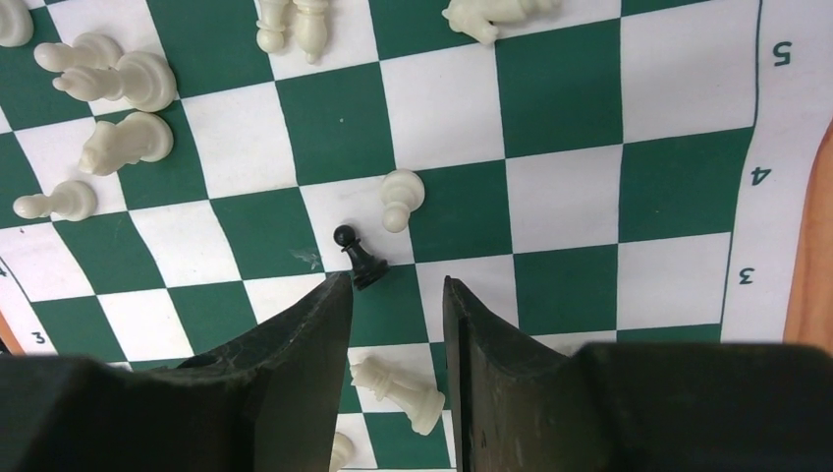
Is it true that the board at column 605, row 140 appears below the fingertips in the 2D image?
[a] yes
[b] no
[b] no
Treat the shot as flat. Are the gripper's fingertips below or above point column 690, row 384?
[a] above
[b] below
[a] above
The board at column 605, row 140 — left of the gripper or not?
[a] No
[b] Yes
[a] No
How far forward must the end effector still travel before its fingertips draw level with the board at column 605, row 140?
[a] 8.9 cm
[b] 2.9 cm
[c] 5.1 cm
[b] 2.9 cm
